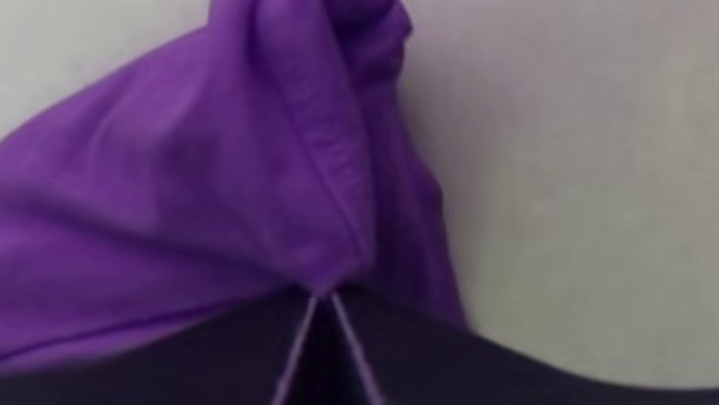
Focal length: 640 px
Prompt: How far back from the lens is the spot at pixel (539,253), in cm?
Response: 16.1 centimetres

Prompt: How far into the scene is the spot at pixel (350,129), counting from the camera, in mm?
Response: 116 millimetres

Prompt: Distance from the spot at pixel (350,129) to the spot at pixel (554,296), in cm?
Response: 8.0 centimetres

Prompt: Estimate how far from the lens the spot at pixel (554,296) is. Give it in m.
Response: 0.162 metres

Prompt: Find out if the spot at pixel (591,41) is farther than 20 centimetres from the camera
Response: no

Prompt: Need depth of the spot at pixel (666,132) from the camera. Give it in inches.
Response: 5.9 inches

